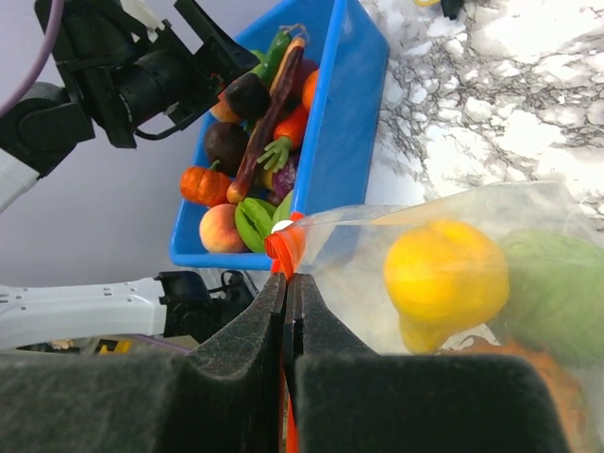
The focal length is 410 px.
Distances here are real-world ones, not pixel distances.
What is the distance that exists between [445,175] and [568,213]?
13.6 centimetres

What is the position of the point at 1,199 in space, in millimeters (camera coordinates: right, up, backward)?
(-278, 25, -381)

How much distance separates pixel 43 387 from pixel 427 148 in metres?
0.481

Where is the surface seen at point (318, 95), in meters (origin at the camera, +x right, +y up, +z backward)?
(0.018, 0.142, -0.445)

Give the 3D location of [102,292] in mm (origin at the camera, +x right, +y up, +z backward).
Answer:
(-245, -81, -504)

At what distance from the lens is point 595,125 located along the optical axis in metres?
0.341

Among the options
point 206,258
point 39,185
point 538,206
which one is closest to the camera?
point 538,206

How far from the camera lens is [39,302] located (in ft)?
1.533

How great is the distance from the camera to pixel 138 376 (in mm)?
33

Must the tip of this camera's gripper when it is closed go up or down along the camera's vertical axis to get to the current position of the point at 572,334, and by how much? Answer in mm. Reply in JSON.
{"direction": "down", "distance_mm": 50}

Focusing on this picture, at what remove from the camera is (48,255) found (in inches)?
28.85

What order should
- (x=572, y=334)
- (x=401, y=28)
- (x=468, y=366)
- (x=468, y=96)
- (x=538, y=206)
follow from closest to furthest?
(x=468, y=366)
(x=572, y=334)
(x=538, y=206)
(x=468, y=96)
(x=401, y=28)

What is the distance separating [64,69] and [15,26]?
0.319 metres

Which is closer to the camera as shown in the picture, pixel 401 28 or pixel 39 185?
pixel 401 28

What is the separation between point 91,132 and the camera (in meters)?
0.384

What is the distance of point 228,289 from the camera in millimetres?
682

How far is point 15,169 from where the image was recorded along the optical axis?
37.2cm

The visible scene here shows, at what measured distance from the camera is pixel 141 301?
512mm

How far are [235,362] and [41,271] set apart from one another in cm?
81.1

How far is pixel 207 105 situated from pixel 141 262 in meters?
0.452

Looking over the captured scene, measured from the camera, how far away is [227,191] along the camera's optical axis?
591 mm

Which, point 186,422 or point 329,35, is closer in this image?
point 186,422

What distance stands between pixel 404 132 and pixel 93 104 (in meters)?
0.344

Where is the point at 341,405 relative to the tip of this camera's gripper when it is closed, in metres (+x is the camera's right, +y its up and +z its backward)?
(0.007, 0.006, 0.118)

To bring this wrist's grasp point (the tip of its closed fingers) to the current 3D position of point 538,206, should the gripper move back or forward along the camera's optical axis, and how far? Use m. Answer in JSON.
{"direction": "forward", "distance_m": 0.194}

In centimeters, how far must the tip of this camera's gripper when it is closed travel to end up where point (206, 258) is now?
40.5

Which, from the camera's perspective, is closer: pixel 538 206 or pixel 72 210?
pixel 538 206
